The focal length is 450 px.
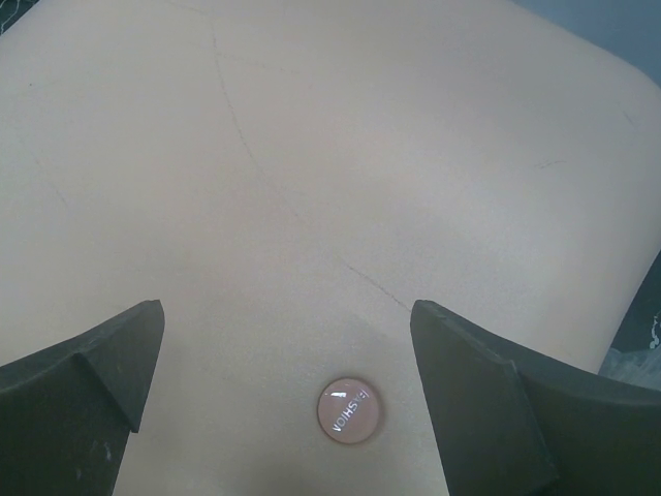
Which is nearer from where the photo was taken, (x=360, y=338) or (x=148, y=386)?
(x=148, y=386)

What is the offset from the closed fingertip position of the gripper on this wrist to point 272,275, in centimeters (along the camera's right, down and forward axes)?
(-1.1, -0.8, 4.8)

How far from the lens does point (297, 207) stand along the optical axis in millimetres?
208

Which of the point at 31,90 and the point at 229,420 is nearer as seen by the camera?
the point at 229,420

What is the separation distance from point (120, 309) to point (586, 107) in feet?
0.819

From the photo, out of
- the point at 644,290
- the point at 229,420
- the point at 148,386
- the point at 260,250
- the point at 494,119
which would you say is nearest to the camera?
the point at 148,386

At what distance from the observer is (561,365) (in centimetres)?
9.4

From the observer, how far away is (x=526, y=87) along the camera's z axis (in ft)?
0.795

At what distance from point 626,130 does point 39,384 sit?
0.274 metres

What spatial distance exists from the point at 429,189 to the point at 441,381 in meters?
0.115

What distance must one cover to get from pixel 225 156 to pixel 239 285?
0.064 meters

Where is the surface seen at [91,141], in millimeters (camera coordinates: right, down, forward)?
(-116, -52, 207)

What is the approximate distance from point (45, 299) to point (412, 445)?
167mm

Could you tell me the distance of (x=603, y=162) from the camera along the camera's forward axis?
0.232 metres

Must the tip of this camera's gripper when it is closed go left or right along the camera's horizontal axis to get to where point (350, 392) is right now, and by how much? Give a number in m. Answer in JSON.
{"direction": "right", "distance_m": 0.023}

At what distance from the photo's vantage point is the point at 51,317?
0.596 feet

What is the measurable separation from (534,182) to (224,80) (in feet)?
0.529

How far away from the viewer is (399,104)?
0.230m

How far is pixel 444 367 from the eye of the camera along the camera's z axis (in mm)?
120

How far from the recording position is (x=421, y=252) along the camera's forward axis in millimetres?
207

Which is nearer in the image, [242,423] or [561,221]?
[242,423]

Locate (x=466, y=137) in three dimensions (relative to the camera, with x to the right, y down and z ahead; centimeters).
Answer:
(6.7, -5.4, 22.8)

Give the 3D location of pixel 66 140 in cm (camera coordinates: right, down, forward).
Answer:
(-12.8, -5.2, 20.6)

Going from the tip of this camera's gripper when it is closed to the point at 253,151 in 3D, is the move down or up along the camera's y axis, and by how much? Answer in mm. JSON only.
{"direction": "up", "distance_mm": 67}

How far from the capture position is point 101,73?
0.719 feet

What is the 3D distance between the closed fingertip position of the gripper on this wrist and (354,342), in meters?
0.054

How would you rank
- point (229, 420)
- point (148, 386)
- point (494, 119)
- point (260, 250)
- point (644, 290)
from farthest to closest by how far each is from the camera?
point (644, 290) → point (494, 119) → point (260, 250) → point (229, 420) → point (148, 386)
